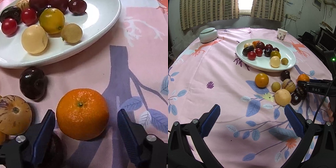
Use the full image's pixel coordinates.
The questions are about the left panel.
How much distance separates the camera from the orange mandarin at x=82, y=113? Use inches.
~4.0 inches

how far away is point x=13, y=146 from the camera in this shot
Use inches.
~2.6 inches

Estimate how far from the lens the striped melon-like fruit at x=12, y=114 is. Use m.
~0.111 meters

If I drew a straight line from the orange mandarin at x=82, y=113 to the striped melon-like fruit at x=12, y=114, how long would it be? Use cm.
~6.6 centimeters

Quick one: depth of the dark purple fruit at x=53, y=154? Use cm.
~10.1 centimeters

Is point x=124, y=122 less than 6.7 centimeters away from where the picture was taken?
no

